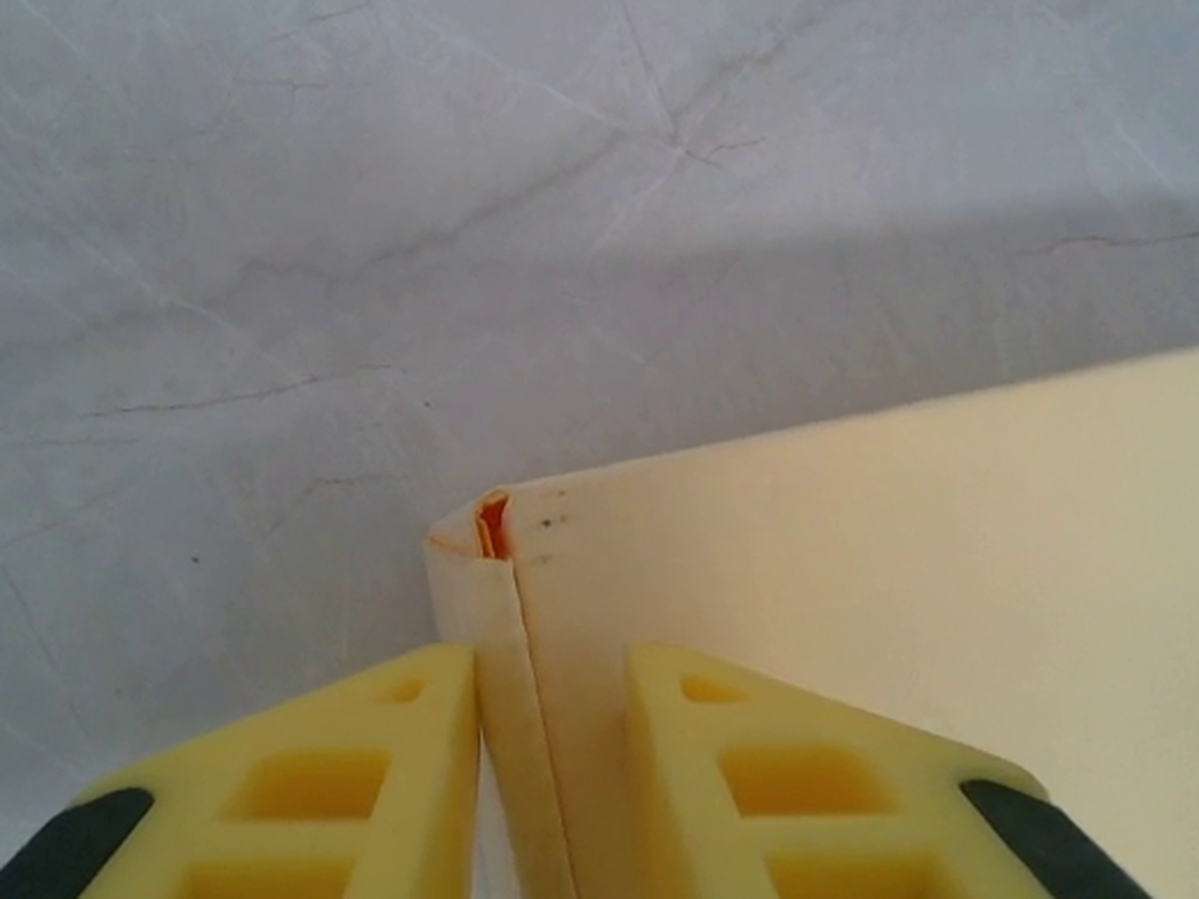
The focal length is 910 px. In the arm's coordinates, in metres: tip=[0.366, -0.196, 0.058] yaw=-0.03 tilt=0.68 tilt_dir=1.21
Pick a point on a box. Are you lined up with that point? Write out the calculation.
Box: pixel (927, 602)
Where the gripper would land if lowered vertically: (551, 693)
Gap right in the image ≈ 0.045 m
Gap up in the image ≈ 0.007 m
Image right, in the arm's axes = (cos(yaw), sin(yaw)) = (cos(-0.03), sin(-0.03)) = (1.000, -0.030)
Image up, in the arm's axes = (-sin(yaw), cos(yaw)) = (0.030, 1.000)
Move = gap right · image right + gap up · image up = 0.045 · (1.000, -0.030) + 0.007 · (0.030, 1.000) = (0.045, 0.006) m
New position = tip + move = (0.366, -0.196) + (0.045, 0.006) = (0.411, -0.190) m
Length of the move = √(0.045² + 0.006²) = 0.045 m
Lined up (within 0.02 m)? 0.045 ≥ 0.02, so no
